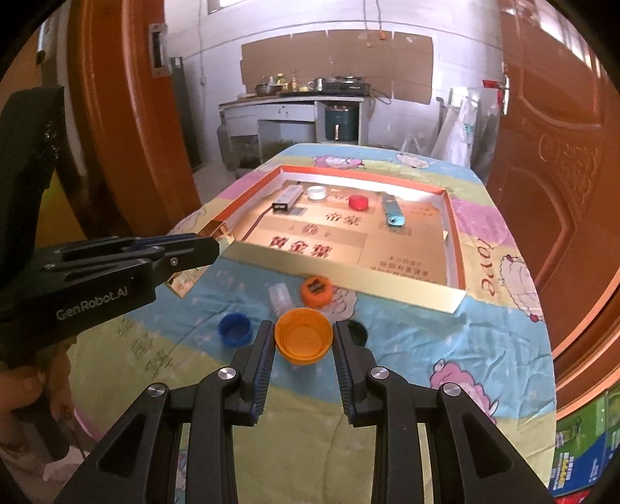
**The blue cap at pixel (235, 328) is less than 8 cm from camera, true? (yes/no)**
No

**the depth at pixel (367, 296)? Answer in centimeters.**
Around 22.5 cm.

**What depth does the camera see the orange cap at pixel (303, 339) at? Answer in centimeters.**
Somewhere near 12.2 cm.

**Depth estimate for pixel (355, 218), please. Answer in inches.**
It's 12.4 in away.

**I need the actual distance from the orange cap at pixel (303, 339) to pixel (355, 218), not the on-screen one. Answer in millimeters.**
approx 230 mm

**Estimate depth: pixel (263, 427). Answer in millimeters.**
About 143 mm.

